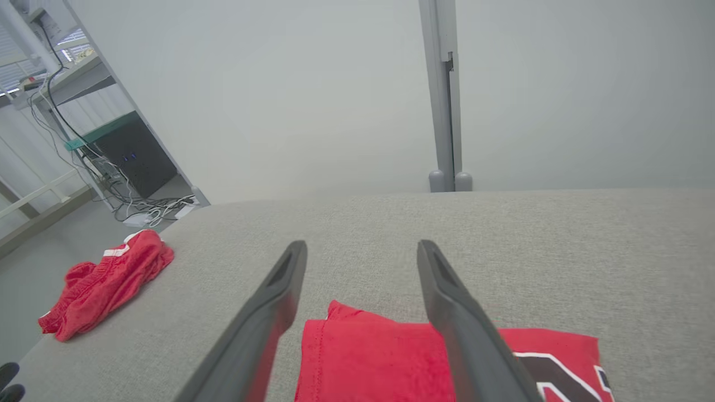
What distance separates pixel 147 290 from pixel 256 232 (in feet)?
0.570

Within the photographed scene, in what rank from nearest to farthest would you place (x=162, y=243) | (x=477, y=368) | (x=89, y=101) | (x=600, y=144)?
(x=477, y=368) < (x=162, y=243) < (x=600, y=144) < (x=89, y=101)

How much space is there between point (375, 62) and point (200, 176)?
812 millimetres

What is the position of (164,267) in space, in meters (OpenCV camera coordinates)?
(-0.309, 0.070, 0.439)

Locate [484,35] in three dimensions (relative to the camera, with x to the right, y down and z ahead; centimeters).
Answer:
(22.5, -33.4, 47.8)

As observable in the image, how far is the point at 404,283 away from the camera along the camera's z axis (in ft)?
0.924

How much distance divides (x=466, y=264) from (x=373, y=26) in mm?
511

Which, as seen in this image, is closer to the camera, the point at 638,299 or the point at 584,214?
the point at 638,299

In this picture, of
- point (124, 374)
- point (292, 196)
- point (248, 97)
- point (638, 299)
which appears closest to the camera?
point (638, 299)

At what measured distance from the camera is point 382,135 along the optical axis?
27.03 inches

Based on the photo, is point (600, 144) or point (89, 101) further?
point (89, 101)

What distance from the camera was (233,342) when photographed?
65 mm

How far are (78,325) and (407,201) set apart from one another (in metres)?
0.480

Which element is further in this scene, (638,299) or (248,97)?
(248,97)

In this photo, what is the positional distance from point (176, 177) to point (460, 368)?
2586 mm

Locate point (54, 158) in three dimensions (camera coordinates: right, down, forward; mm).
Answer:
(-2718, -591, 2358)

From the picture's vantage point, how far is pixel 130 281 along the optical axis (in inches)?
15.40

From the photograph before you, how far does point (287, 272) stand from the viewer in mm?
88

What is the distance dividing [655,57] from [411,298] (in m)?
0.558

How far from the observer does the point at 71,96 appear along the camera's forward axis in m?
1.306

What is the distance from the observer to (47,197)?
2307 millimetres

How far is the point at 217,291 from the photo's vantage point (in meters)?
0.350

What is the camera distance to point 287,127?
76.6cm
